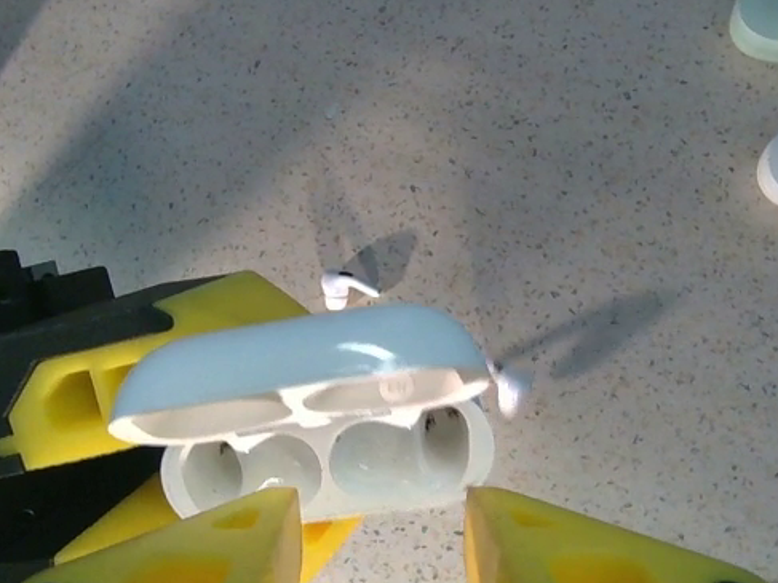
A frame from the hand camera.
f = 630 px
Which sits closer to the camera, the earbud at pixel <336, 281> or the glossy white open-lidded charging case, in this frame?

The glossy white open-lidded charging case is nearer the lens.

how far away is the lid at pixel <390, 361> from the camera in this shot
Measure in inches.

3.5 inches or so.

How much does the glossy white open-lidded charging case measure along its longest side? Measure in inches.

Looks like 2.3 inches.

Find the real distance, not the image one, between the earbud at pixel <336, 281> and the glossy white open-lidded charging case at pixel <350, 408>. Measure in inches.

Looks like 9.5 inches.

